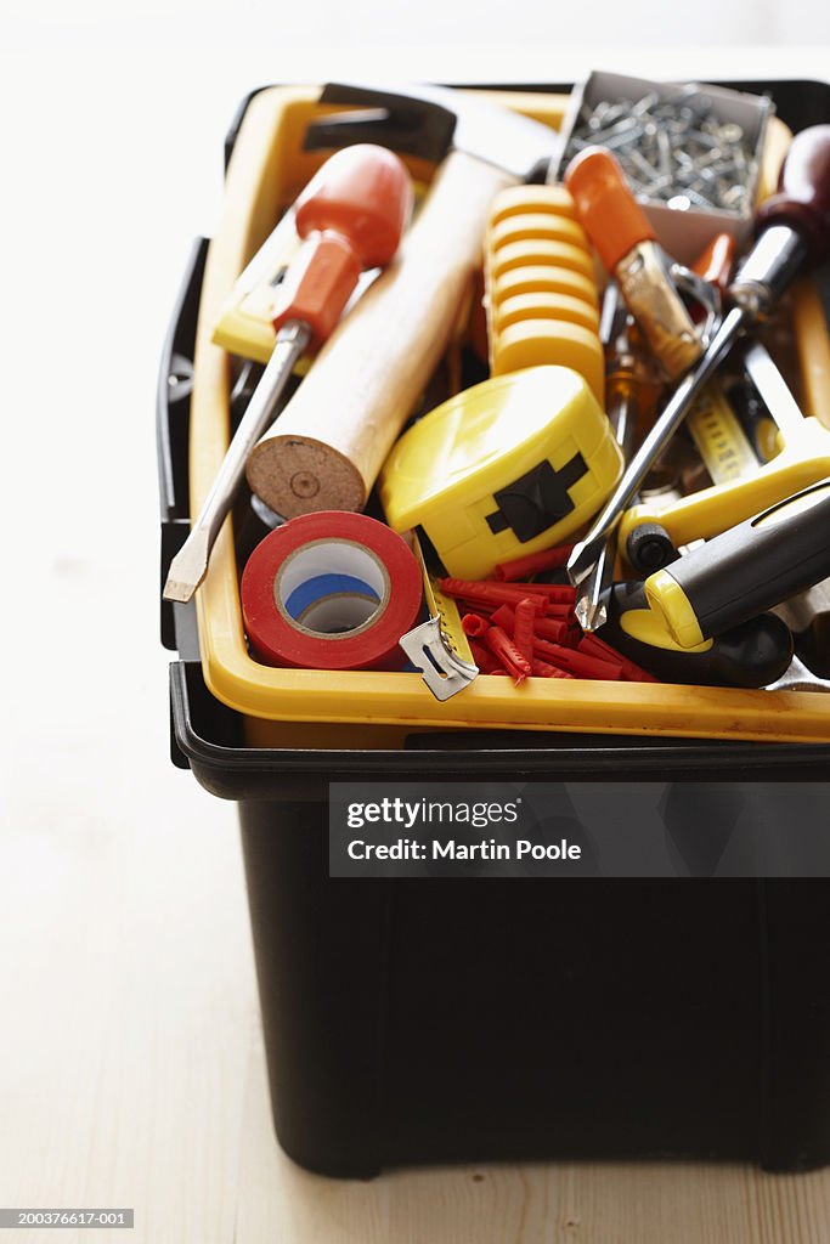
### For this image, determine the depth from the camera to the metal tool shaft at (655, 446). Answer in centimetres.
82.3 cm.

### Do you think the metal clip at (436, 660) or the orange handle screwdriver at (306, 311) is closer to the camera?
The metal clip.

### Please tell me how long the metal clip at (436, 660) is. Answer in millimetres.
25 mm.

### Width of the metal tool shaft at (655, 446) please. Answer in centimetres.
0.7 cm.

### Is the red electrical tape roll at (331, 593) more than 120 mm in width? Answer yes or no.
No.

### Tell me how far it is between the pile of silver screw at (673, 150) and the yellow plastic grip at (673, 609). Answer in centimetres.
29.8 cm.

